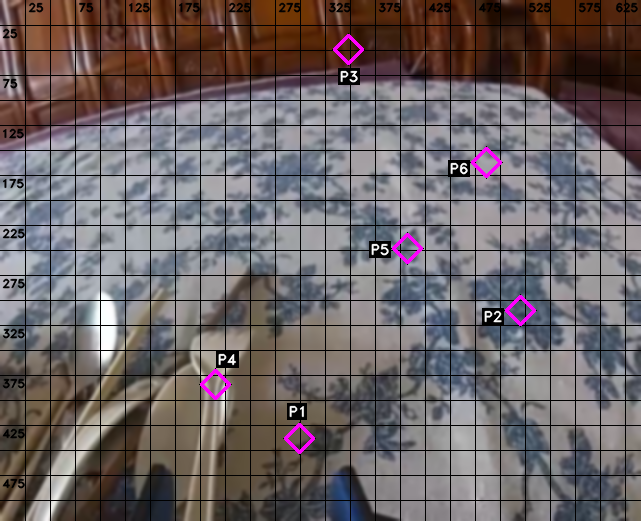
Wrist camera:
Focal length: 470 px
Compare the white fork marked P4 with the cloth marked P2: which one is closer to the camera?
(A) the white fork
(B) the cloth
A
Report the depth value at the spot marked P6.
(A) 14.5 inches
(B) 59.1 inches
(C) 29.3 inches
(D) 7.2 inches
A
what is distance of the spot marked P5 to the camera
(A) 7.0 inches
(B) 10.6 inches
B
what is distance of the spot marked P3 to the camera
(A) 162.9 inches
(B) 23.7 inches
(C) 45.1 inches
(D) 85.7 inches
C
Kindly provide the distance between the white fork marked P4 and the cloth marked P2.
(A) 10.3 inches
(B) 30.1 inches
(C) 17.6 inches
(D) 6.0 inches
D
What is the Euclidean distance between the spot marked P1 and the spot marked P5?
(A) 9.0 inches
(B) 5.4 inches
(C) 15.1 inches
B
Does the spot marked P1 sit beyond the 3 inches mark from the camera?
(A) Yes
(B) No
A
